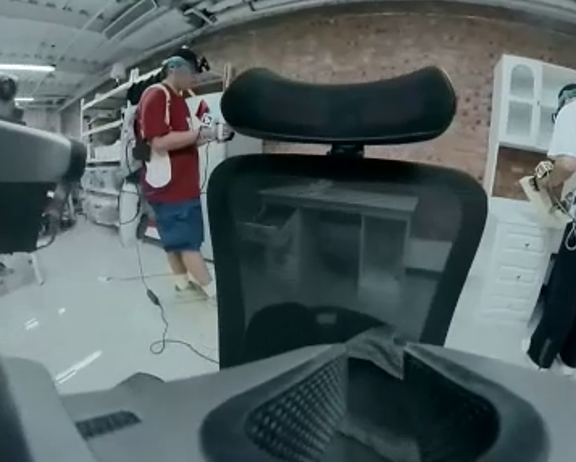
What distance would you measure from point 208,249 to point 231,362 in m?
1.927

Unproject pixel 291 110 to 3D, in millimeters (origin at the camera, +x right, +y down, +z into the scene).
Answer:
(-3, -183, 359)

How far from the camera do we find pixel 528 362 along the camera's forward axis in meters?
0.794

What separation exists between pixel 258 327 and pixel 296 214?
23.0 centimetres

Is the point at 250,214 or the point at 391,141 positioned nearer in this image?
the point at 391,141

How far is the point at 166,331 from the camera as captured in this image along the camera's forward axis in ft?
4.892

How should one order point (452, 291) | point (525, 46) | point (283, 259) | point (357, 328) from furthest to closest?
point (525, 46)
point (283, 259)
point (357, 328)
point (452, 291)

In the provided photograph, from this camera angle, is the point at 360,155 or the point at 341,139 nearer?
the point at 341,139

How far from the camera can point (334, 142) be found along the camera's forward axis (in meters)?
0.339

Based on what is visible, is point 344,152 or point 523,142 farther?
point 523,142

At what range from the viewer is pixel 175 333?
1474 millimetres

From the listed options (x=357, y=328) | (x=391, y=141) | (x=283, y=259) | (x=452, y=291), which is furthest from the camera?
(x=283, y=259)

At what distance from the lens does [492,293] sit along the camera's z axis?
1112 millimetres

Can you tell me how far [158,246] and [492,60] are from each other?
12.079ft

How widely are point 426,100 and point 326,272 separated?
32.3 cm

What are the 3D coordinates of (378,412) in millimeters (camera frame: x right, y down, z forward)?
(89, 213, 231)

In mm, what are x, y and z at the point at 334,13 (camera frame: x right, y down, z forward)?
(269, -1966, 1756)

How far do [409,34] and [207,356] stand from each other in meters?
2.654

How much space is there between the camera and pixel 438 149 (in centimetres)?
160.9

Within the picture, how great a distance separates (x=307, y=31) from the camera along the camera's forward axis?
6.339 feet

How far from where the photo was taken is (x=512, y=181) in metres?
1.276

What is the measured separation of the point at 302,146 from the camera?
224.2 centimetres

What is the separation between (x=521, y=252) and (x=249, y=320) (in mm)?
1473
